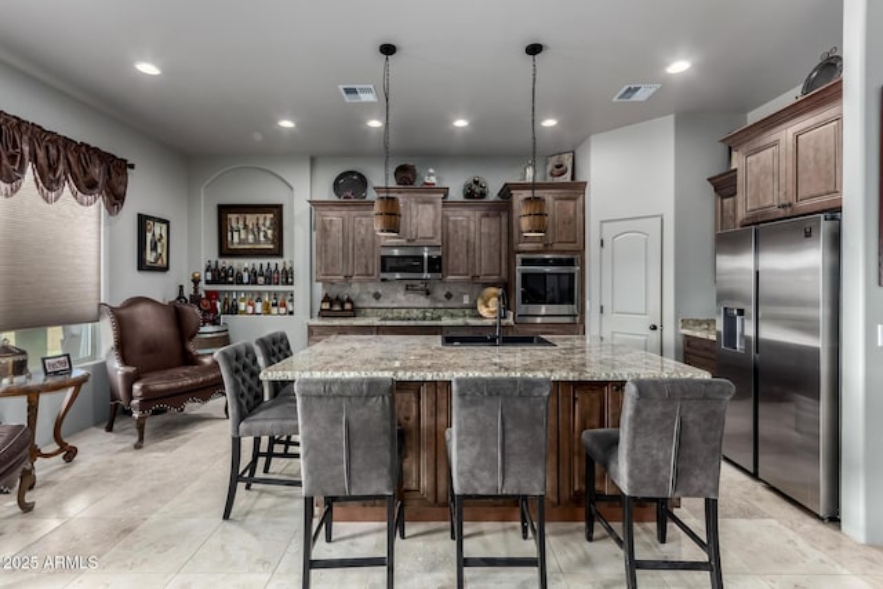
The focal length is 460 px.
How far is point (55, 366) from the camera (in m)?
3.127
